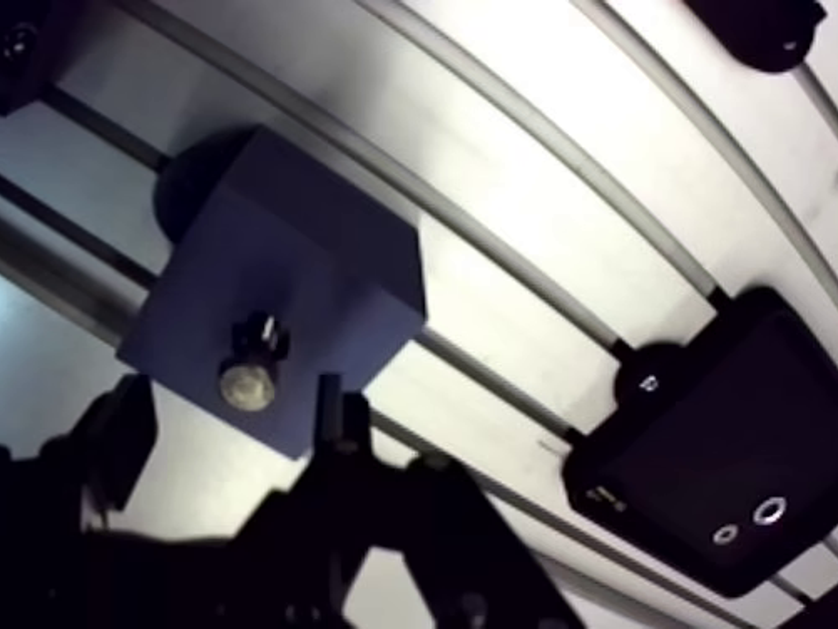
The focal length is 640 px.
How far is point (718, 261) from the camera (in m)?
0.249
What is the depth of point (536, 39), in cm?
20.9
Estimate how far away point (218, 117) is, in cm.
23.1
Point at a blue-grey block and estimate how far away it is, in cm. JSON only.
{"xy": [298, 251], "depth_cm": 18.3}
